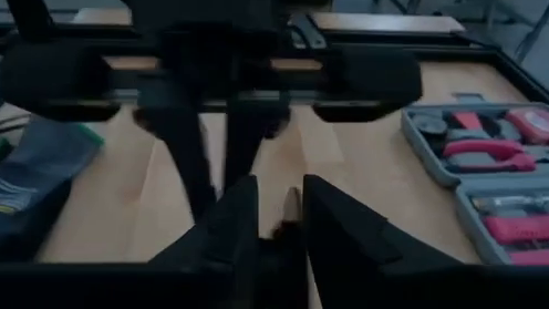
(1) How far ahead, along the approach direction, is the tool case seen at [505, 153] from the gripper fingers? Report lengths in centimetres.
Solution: 25.6 centimetres
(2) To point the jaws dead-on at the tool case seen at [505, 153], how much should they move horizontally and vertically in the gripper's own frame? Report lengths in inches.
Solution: 10.6 inches right; 4.1 inches down
